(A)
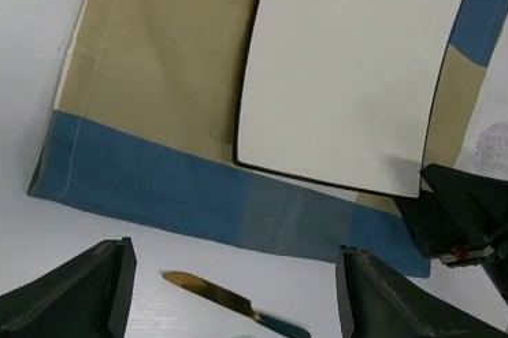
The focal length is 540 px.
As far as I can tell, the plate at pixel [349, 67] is 0.503 metres from the camera.
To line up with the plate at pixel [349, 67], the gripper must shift right.
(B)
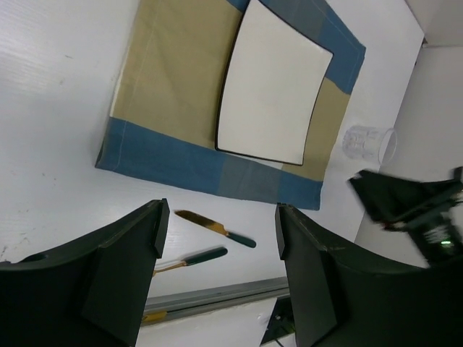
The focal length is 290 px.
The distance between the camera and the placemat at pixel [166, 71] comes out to 0.347 metres.
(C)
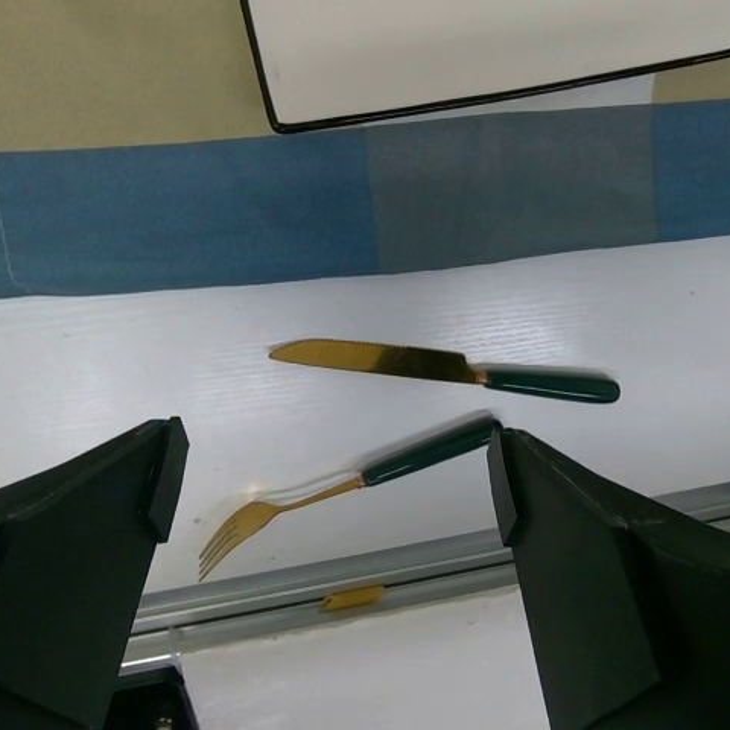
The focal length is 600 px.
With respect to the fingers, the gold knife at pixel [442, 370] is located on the right.
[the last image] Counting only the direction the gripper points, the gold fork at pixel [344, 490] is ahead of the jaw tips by 0.080 metres.
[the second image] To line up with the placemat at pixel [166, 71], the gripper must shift left.
